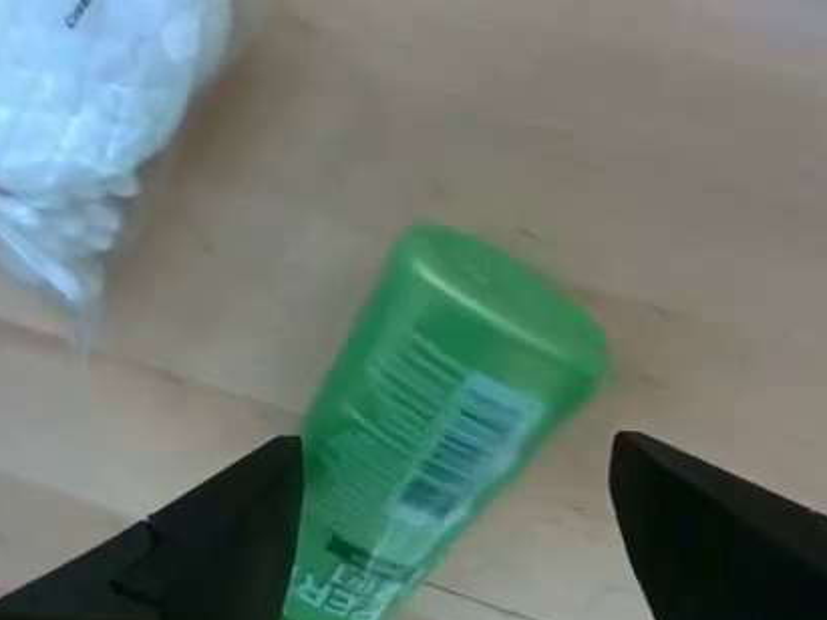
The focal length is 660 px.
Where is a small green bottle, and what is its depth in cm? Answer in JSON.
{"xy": [473, 359], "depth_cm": 9.1}
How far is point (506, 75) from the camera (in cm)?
9.9
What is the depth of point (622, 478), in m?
0.114
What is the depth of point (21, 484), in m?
0.169
